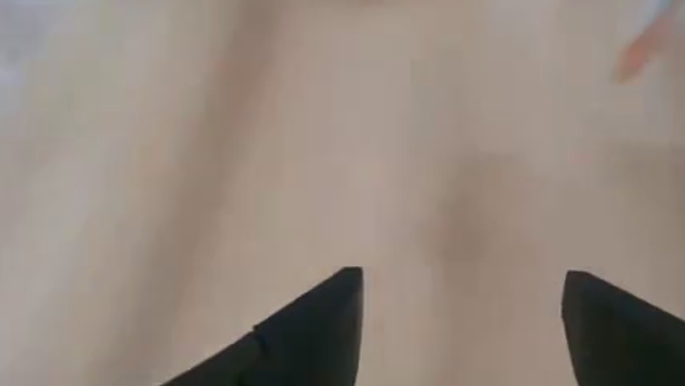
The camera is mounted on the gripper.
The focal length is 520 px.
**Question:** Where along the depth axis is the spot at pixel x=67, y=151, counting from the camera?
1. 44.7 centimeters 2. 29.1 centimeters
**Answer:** 2

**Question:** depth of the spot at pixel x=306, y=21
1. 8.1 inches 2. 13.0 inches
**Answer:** 2

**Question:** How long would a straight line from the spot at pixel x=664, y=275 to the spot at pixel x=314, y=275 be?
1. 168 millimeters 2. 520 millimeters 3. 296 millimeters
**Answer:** 1

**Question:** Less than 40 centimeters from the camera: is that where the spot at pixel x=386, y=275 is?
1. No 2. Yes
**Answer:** 2

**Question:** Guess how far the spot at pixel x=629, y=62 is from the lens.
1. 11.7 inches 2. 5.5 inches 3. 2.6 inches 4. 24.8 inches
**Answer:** 1

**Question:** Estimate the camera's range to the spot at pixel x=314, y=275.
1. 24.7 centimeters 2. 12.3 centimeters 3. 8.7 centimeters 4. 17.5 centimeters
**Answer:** 1

